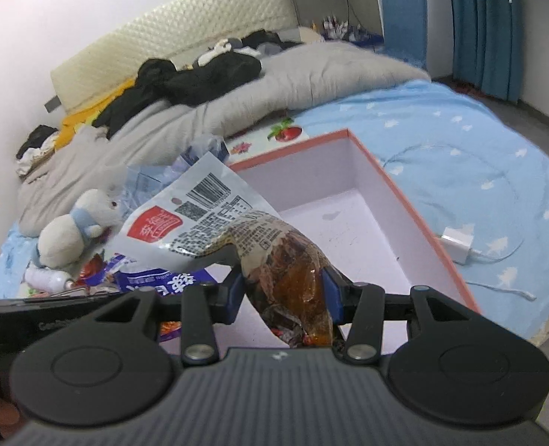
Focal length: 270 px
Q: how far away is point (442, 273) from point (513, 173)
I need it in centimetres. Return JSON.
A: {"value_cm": 36.5}
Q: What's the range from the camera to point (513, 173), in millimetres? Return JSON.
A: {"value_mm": 370}
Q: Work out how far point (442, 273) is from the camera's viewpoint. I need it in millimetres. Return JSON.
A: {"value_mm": 211}
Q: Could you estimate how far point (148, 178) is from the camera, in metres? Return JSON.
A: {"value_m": 0.575}
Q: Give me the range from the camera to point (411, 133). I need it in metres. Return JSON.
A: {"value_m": 0.527}
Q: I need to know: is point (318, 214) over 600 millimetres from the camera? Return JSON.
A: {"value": false}
